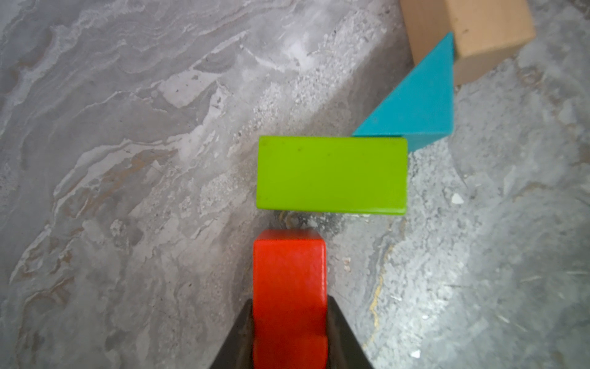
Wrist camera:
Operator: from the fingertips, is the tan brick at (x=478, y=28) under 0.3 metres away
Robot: yes
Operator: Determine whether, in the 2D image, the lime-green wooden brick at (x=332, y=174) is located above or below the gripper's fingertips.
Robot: above
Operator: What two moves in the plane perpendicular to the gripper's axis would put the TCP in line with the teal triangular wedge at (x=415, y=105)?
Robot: right by 0.050 metres, up by 0.079 metres
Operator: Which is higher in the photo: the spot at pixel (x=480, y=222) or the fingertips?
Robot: the spot at pixel (x=480, y=222)
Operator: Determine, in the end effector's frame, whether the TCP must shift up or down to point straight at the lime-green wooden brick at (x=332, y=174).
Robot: up
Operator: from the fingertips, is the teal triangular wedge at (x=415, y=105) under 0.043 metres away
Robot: no
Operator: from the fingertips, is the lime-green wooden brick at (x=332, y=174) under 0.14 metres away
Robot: yes
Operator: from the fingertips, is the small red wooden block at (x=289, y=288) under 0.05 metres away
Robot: yes
